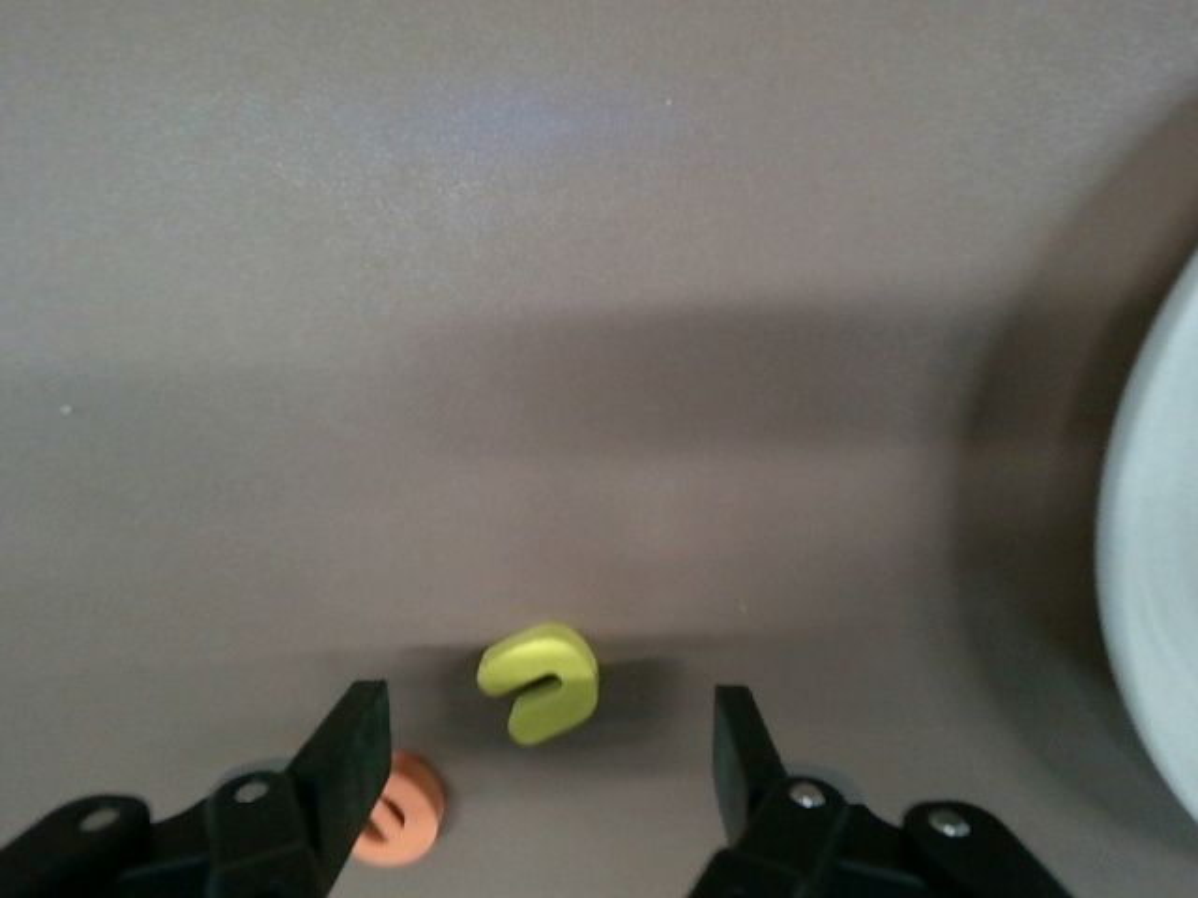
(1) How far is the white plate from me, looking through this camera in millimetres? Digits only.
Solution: 140
